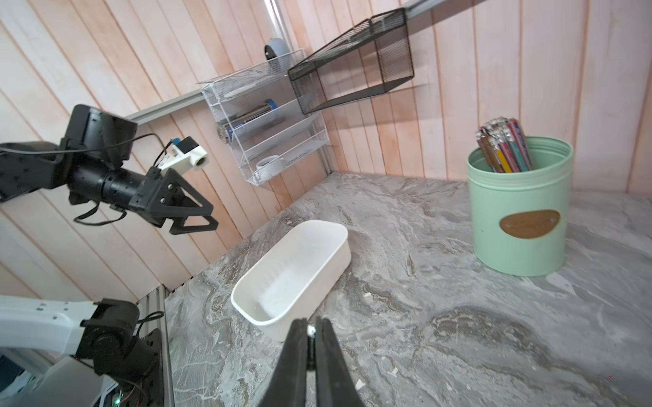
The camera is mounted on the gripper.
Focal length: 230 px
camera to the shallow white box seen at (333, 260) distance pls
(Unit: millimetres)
426mm
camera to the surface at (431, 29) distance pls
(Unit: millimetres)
483mm
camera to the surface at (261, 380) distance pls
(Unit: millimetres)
352mm
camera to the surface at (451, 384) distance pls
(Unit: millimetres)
261mm
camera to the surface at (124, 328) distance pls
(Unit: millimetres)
388mm
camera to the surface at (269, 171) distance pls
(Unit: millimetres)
733mm
